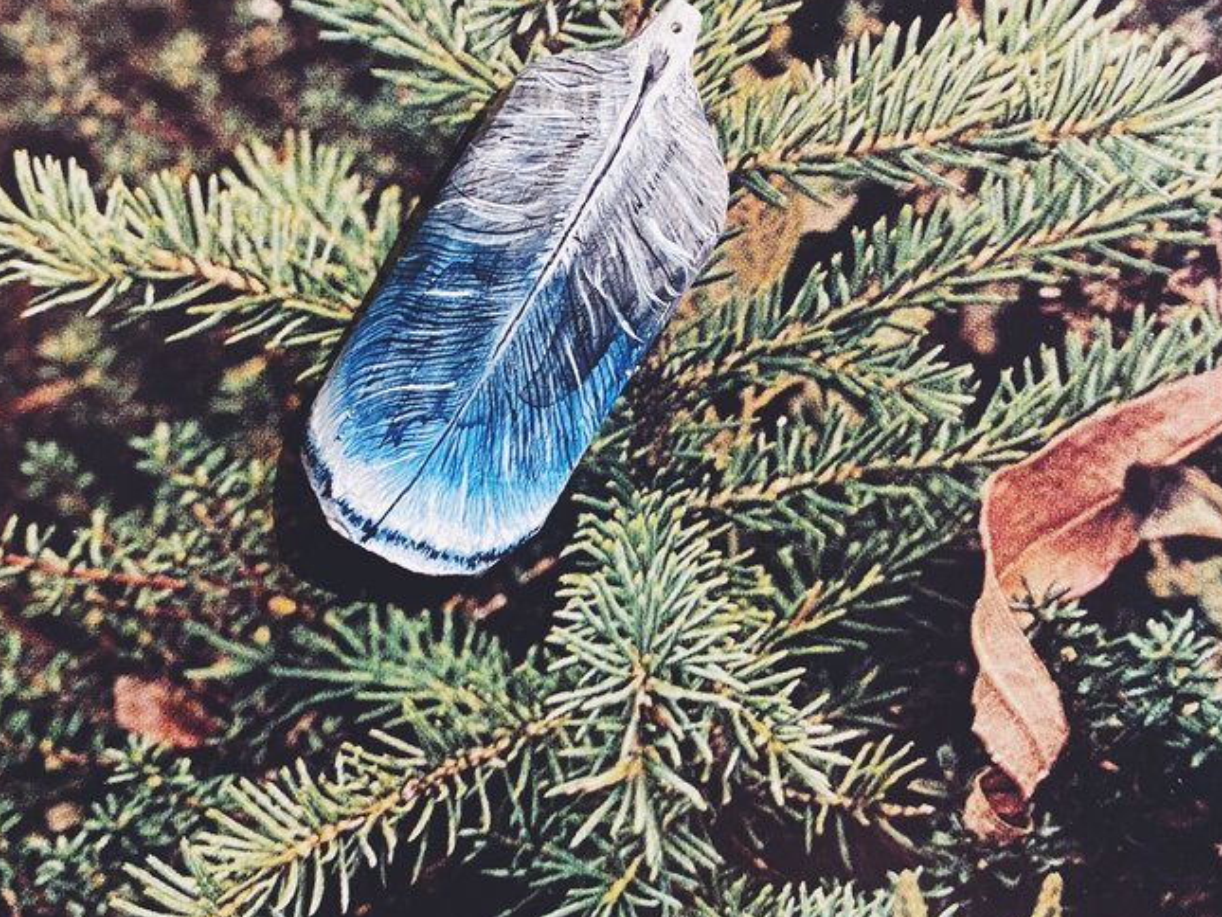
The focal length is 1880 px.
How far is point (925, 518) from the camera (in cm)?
18.8
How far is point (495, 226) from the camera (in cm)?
16.3
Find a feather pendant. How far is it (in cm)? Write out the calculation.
Pixel: (521, 305)
Edges: (372, 548), (696, 14)
Size in pixels = sqrt((696 - 372)**2 + (548 - 14)**2) = 625 px
Actual size ~ 5.4 cm
Depth = focal length * actual size / size in pixels = 1880 * 5.4 / 625 = 16.2 cm
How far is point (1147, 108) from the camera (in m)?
0.174
